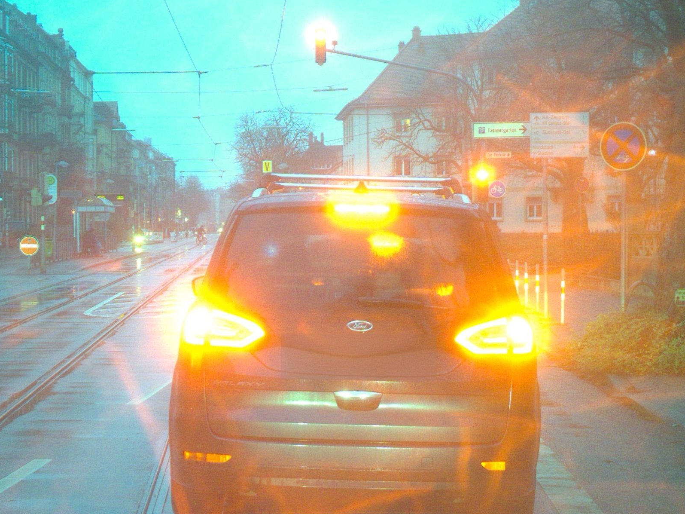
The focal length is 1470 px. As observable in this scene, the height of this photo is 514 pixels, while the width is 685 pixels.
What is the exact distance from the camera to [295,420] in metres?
6.68

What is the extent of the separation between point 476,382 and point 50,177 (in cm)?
4310

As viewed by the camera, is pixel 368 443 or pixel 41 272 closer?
pixel 368 443

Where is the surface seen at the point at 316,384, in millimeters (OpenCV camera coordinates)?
(-116, 573, 6662)

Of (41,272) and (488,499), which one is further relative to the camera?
(41,272)

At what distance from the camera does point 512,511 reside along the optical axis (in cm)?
667

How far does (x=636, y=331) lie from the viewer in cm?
1633

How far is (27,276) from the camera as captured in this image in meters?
48.4

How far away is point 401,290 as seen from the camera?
6.72 meters

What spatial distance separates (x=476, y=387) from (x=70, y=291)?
43011mm

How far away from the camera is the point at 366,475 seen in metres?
6.64

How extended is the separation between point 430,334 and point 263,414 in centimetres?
84

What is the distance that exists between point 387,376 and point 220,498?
0.94 metres

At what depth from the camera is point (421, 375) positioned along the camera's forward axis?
6.65 meters

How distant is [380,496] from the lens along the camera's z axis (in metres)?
6.61

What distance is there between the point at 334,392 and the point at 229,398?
48 cm

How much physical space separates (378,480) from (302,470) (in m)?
0.34

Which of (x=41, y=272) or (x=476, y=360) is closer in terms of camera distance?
(x=476, y=360)

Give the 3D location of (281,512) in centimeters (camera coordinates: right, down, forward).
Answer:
(-27, 115, 665)

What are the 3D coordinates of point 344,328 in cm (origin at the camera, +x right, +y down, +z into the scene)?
(1, 32, 669)

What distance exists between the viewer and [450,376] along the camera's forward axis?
6675mm
